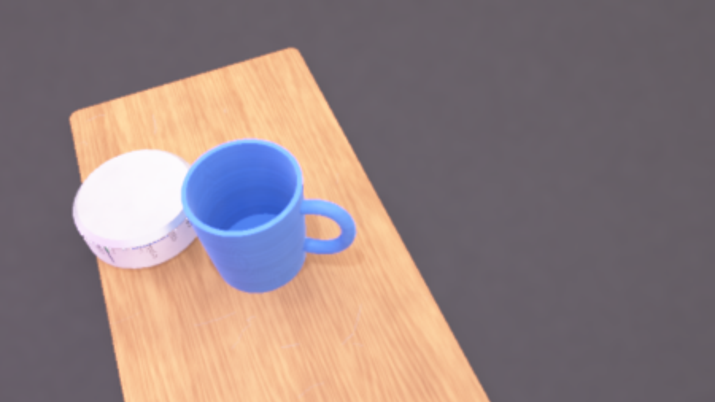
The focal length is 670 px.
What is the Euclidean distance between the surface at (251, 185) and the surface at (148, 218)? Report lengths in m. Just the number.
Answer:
0.07
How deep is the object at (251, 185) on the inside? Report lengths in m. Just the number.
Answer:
0.07
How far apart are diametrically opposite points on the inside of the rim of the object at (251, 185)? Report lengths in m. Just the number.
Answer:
0.07
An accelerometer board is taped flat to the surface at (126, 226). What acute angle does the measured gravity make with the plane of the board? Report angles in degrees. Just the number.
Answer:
90
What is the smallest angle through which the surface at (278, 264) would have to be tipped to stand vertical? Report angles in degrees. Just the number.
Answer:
5
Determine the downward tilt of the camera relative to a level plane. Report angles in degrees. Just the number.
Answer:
54
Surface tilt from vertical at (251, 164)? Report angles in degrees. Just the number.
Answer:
4
